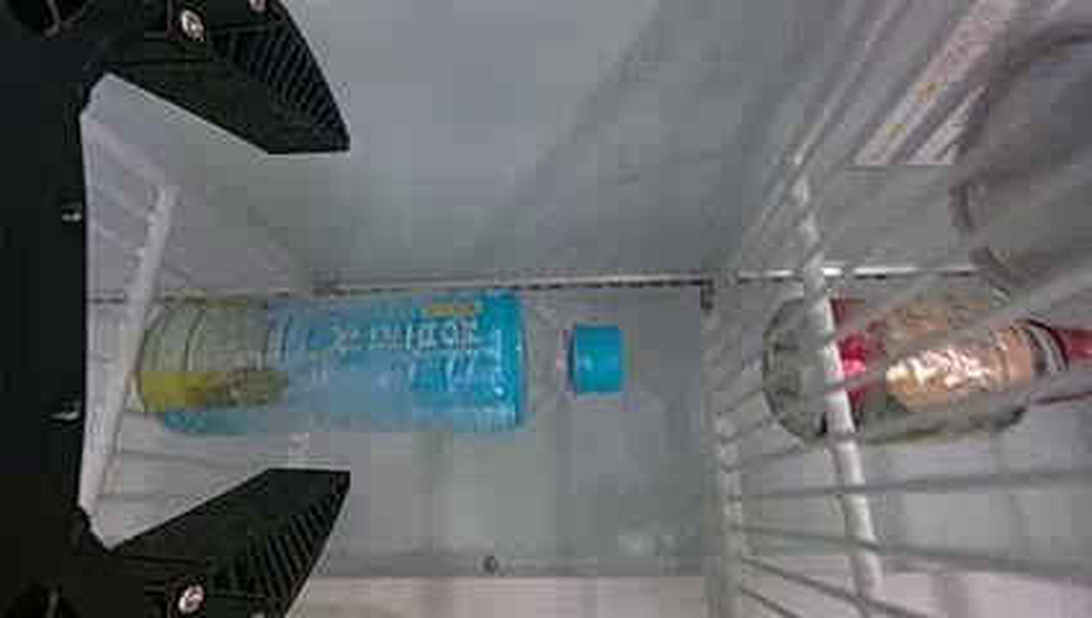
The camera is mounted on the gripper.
Question: Do you know how wide the blue-capped bottle is? (in cm)
Answer: 5.4 cm.

Question: What's the distance from my viewpoint to the blue-capped bottle? (in cm)
Answer: 22.2 cm.

Question: Before I go further, how long is the blue-capped bottle? (in cm)
Answer: 20.1 cm.

